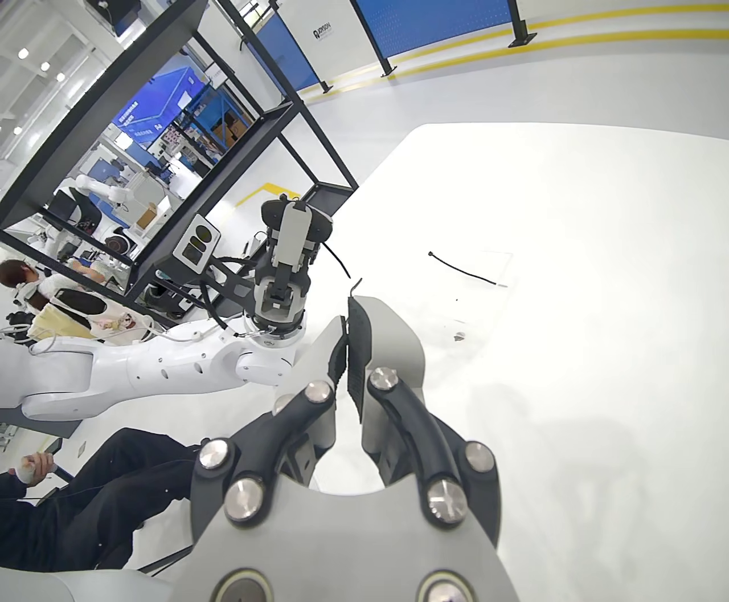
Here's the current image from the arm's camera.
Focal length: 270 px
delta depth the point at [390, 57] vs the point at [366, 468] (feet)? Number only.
7.8

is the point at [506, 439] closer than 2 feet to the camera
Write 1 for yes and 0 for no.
1

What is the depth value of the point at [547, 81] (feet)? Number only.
4.6

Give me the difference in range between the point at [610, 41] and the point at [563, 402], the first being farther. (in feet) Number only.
3.4

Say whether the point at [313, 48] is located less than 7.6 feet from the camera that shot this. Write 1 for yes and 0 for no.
0

